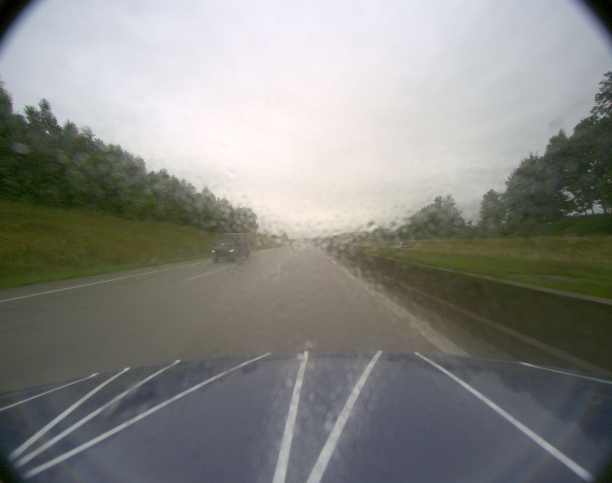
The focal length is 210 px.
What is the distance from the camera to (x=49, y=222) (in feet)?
59.6

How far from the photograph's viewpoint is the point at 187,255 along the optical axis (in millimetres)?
27361

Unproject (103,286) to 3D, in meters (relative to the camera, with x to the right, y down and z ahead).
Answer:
(-8.67, 1.82, 9.14)

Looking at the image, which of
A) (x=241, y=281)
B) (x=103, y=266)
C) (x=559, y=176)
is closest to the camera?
(x=241, y=281)

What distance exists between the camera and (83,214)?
24.0m

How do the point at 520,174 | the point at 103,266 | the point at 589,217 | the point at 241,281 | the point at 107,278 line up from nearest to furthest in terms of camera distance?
1. the point at 241,281
2. the point at 107,278
3. the point at 103,266
4. the point at 589,217
5. the point at 520,174

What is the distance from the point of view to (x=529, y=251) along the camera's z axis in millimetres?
24919

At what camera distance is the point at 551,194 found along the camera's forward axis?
41637 millimetres

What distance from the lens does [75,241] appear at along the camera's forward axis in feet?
56.3

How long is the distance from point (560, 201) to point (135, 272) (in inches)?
2597

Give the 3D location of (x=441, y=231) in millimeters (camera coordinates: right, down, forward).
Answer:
(39453, -3618, 63322)

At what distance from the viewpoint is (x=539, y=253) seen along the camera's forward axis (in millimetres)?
23801

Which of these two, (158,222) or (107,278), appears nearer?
(107,278)

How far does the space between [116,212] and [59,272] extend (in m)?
20.7

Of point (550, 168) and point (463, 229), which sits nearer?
point (550, 168)

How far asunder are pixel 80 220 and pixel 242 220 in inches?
2234

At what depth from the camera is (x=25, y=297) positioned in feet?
24.9

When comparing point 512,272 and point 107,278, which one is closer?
point 512,272

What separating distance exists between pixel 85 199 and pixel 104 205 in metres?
2.78

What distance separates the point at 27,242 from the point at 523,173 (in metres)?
72.4

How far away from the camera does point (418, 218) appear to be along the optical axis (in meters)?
75.3

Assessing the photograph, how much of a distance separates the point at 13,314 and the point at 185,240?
29382mm

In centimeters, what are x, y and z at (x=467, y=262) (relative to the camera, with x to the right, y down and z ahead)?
(510, 60, 683)
